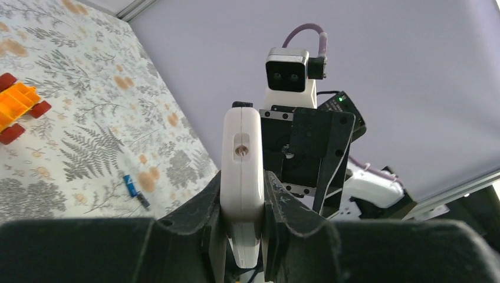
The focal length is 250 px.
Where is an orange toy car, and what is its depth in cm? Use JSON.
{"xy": [19, 98], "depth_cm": 33.1}
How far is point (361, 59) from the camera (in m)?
0.772
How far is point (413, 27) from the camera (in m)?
0.735
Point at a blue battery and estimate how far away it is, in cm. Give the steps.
Location: (127, 178)
Edge pixels: (126, 175), (134, 196)
Size in the image = sqrt((134 - 126)^2 + (196 - 175)^2) = 22 px
Real size: about 4.3 cm
Distance = focal length * real size / size in the image = 250 * 4.3 / 22 = 48.9 cm
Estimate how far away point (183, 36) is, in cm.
83.2
